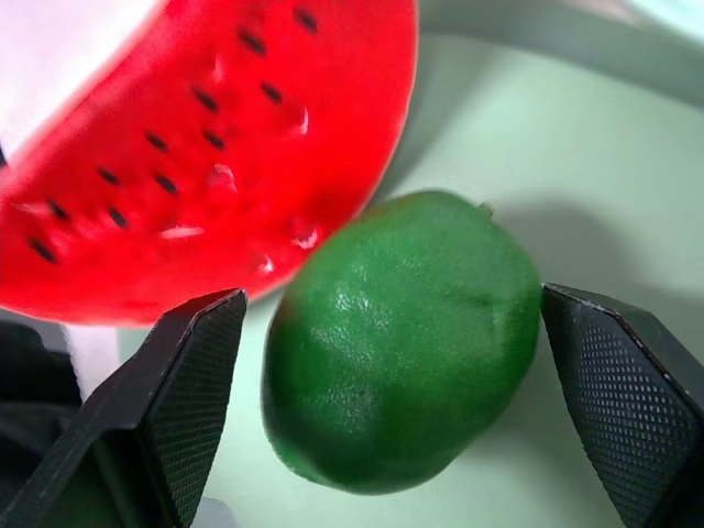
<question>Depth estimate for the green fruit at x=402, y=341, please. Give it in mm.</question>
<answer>79 millimetres</answer>
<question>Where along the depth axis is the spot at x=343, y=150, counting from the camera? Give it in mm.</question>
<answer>123 millimetres</answer>
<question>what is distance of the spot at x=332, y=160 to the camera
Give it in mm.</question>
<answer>124 millimetres</answer>
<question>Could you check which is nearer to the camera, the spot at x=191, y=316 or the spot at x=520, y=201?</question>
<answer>The spot at x=191, y=316</answer>
